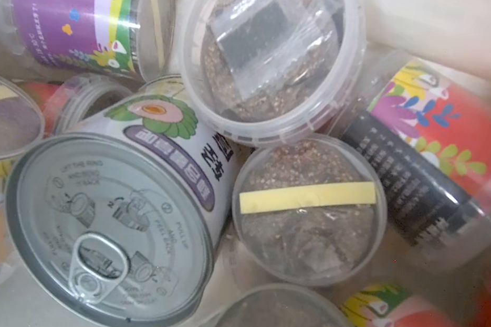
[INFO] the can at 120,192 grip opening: 9.3 cm
